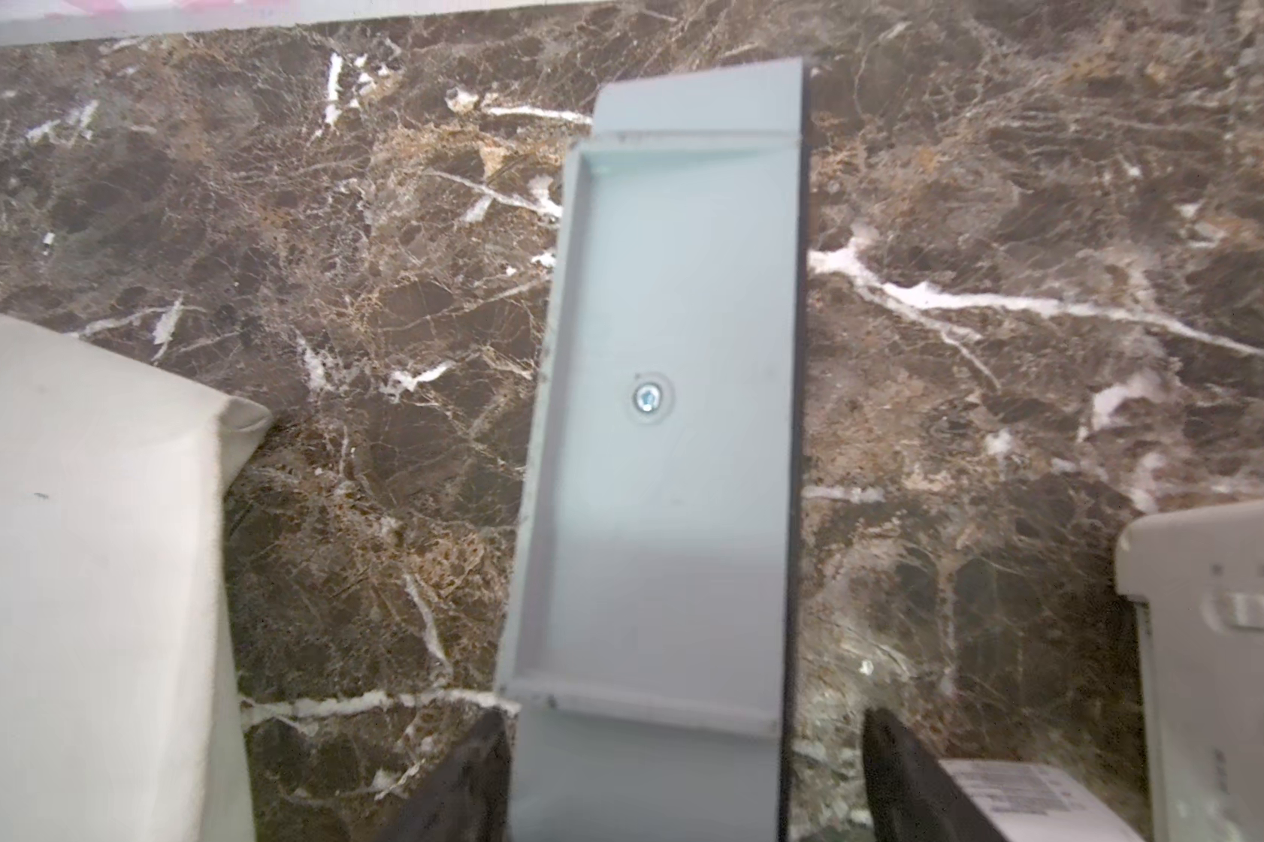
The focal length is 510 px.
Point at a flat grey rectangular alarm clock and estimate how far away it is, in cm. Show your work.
Position in the image: (667, 430)
Edge pixels: (526, 471), (799, 481)
Span in pixels = sqrt((799 - 526)^2 + (481 - 471)^2) = 273 px
Actual span: about 4.2 cm
Distance from the camera = focal length * actual span / span in pixels = 510 * 4.2 / 273 = 7.8 cm
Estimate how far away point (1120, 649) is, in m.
0.15
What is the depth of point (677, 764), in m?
0.07
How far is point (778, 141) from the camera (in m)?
0.09
